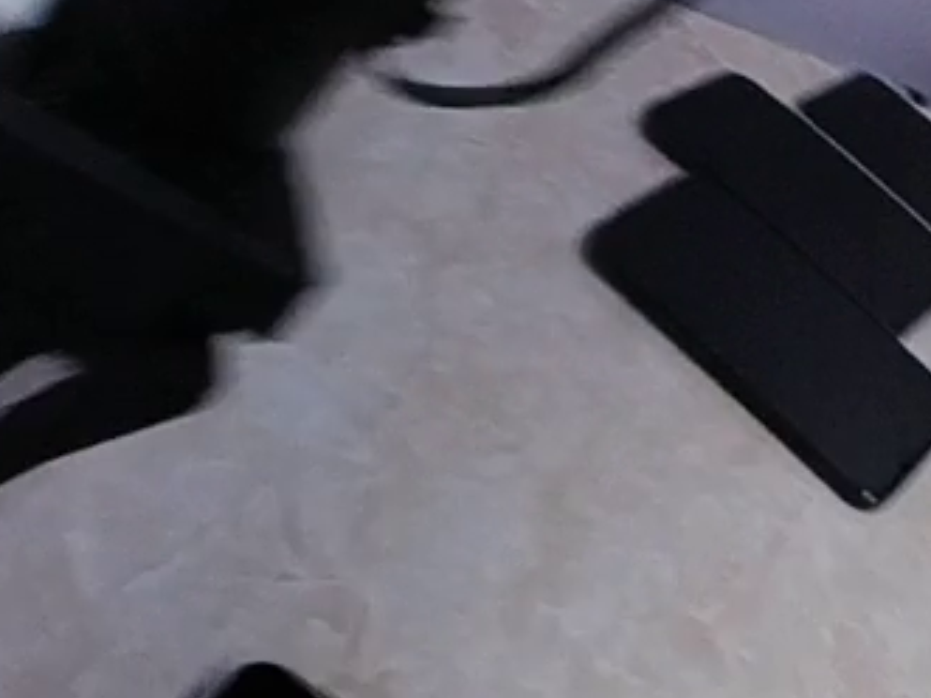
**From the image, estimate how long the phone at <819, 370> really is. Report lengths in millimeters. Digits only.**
146

